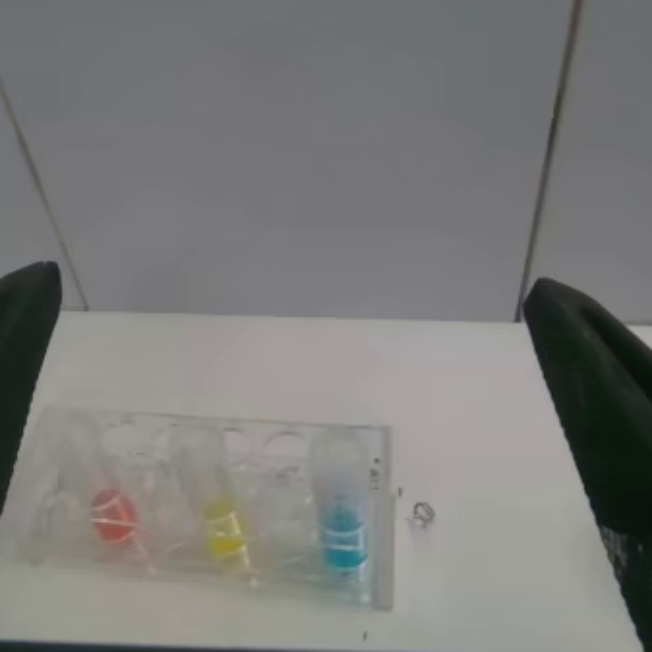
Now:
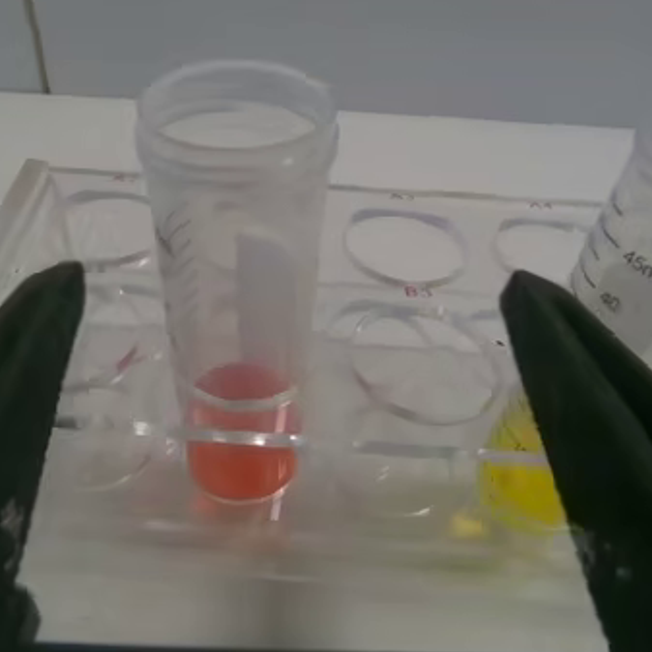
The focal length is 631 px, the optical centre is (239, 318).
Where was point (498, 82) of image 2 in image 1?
[330, 296]
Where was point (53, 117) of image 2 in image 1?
[92, 327]
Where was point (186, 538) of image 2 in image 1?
[108, 552]
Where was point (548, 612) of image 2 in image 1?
[242, 587]
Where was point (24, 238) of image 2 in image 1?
[67, 407]
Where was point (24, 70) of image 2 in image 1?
[78, 300]
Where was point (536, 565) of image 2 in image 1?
[244, 569]
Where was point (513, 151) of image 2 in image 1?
[342, 335]
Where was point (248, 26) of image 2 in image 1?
[186, 277]
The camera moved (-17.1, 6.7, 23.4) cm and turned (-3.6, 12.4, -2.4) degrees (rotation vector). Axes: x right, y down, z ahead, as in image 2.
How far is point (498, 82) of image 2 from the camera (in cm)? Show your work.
In image 1: (330, 296)
Lens distortion: small
With the camera's turn undone = (330, 296) rotated by (3.6, -12.4, 2.4) degrees = (194, 257)
Disparity in x = 194 - 498 = -304 px
Pixels from centre = 194 - 239 = -45 px
Depth = (focal length * move right - pixels from centre * move ahead) / disparity = (631 * (-17.1) - (-45) * 23.4) / (-304) = (-10790.1 - (-1053)) / (-304) = -9737.1 / (-304) = 32.0 cm
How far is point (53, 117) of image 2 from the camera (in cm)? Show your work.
In image 1: (92, 327)
Lens distortion: small
With the camera's turn undone = (92, 327) rotated by (3.6, -12.4, 2.4) degrees = (-62, 277)
Disparity in y = 277 - 117 = 160 px
Pixels from centre = 277 - 318 = -41 px
Depth = (focal length * move down - pixels from centre * move ahead) / disparity = (631 * 6.7 - (-41) * 23.4) / 160 = (4227.7 - (-959.4)) / 160 = 5187.1 / 160 = 32.4 cm
